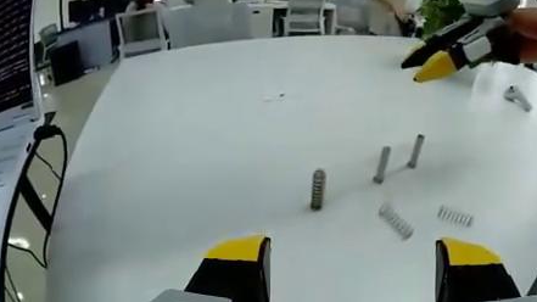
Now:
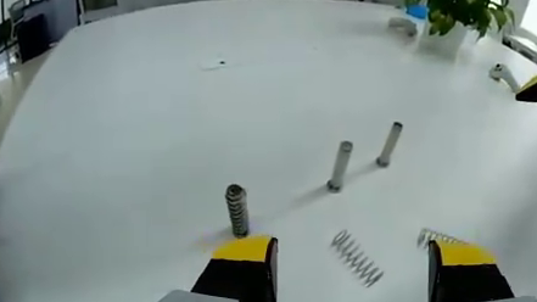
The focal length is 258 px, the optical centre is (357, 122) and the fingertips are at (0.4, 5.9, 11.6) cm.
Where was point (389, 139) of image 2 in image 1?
[415, 148]
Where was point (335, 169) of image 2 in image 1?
[378, 167]
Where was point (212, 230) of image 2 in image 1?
[288, 211]
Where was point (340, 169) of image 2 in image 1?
[382, 168]
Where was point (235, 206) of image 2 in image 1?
[317, 186]
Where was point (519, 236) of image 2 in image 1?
[526, 222]
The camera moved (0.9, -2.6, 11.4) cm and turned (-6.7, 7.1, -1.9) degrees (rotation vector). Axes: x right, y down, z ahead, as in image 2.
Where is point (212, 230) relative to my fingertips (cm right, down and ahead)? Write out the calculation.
Same point in image 1: (288, 211)
Lens distortion: too large to triangulate
Depth ≈ 18.1 cm
Right of the camera ≈ -12.4 cm
Down from the camera ≈ 9.2 cm
Offset = (right, down, depth) - fingertips = (-12.4, 9.2, 18.1) - (0.4, 5.9, 11.6) = (-12.8, 3.3, 6.5) cm
Would the fingertips close on that exact spot? no
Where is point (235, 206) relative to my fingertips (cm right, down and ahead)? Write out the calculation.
Same point in image 1: (317, 186)
Lens distortion: too large to triangulate
Depth ≈ 16.0 cm
Right of the camera ≈ -8.5 cm
Down from the camera ≈ 5.9 cm
Offset = (right, down, depth) - fingertips = (-8.5, 5.9, 16.0) - (0.4, 5.9, 11.6) = (-8.9, 0.0, 4.4) cm
Would the fingertips close on that exact spot? no
